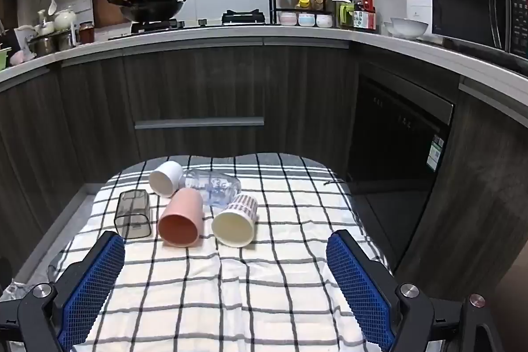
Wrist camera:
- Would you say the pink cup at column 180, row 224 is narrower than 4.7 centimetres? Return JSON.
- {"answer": false}
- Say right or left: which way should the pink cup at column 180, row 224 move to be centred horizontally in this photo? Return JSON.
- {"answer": "right"}
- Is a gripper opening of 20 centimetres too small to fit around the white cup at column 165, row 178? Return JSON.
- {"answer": false}
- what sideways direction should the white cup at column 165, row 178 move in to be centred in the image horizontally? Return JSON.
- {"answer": "right"}
